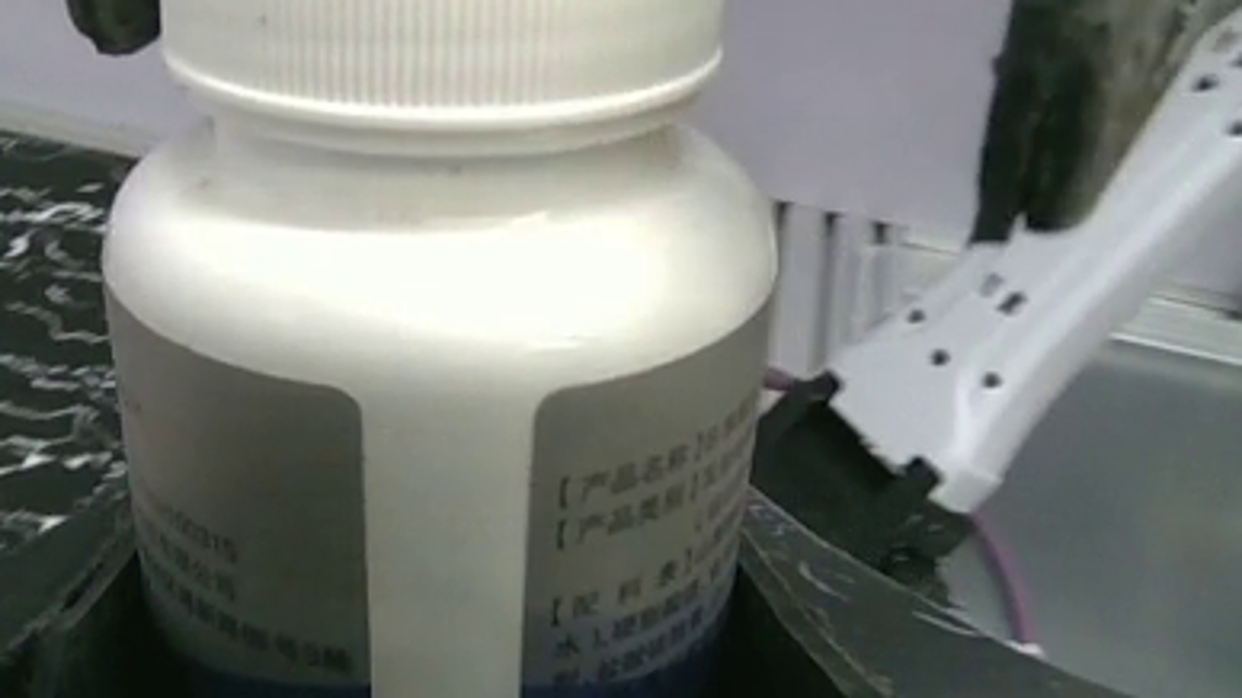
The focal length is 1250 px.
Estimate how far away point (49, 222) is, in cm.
72.6
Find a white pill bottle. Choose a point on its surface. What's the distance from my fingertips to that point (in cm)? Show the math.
Where the fingertips would meet: at (436, 468), depth ≈ 14.9 cm
White pill bottle: at (443, 488), depth ≈ 7.9 cm
Forward = object depth - fingertip depth = 7.9 - 14.9 = -7.0 cm
Right of the fingertips ≈ 0.1 cm
Down from the fingertips ≈ -0.8 cm
Distance = √(forward² + right² + down²) = √((-7.0)² + 0.1² + (-0.8)²) = 7.0 cm
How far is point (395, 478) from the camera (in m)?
0.079
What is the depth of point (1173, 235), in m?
0.400
